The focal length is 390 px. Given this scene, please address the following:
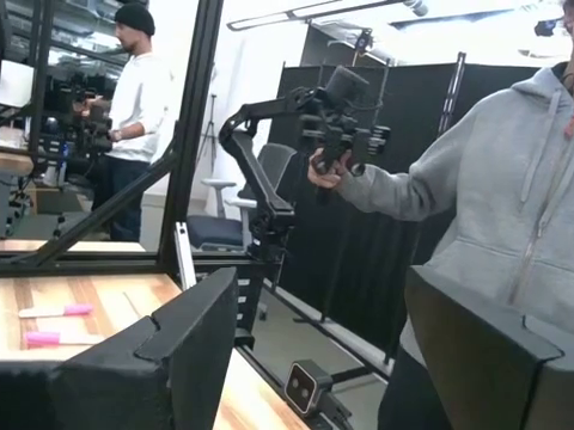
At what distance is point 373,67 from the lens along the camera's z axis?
8.025ft

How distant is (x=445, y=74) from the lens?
2.04 meters

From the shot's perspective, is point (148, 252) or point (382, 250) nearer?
point (148, 252)

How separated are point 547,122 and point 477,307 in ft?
2.07

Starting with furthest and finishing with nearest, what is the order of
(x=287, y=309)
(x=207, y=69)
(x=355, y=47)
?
(x=355, y=47), (x=287, y=309), (x=207, y=69)

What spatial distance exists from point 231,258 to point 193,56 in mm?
428

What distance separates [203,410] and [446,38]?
3.65 metres

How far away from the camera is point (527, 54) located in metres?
2.74

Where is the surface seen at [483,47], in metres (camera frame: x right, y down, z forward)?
(1.508, -1.288, 2.943)

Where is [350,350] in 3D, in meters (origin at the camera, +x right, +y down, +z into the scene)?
(0.406, 0.863, 2.446)

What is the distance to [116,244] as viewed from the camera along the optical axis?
861 millimetres

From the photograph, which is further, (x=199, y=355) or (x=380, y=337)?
(x=380, y=337)

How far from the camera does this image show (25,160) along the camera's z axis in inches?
70.07

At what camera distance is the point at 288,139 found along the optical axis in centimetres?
288.9

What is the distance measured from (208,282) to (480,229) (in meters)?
0.64

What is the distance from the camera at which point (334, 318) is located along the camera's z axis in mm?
2594

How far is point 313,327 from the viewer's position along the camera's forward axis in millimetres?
2657

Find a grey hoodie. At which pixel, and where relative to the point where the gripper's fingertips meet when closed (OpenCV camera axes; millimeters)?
[553,179], offset (380, -72, 452)
